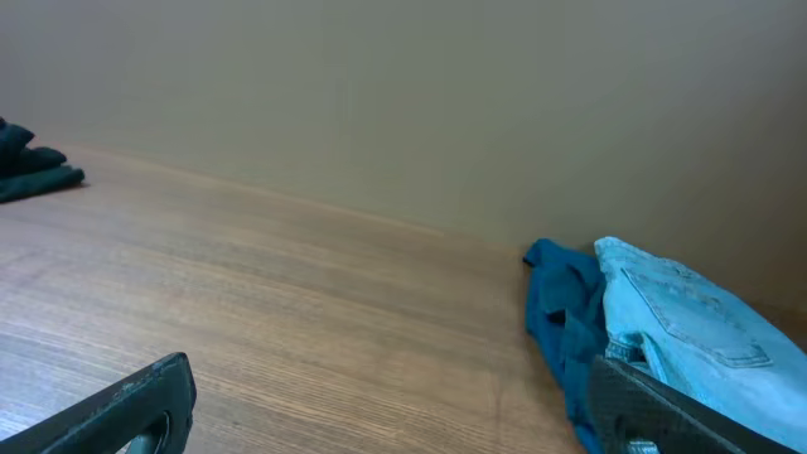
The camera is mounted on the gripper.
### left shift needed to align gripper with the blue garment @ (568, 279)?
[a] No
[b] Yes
a

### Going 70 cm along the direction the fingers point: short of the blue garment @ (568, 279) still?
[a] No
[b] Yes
a

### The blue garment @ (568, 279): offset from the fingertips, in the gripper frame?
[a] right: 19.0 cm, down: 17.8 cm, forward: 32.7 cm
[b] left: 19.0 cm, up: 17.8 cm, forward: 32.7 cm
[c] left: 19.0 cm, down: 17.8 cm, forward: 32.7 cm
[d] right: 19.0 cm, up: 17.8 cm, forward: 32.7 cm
a

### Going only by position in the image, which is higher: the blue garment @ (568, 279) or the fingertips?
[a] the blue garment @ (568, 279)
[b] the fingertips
a

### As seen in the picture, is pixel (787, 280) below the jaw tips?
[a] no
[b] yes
a

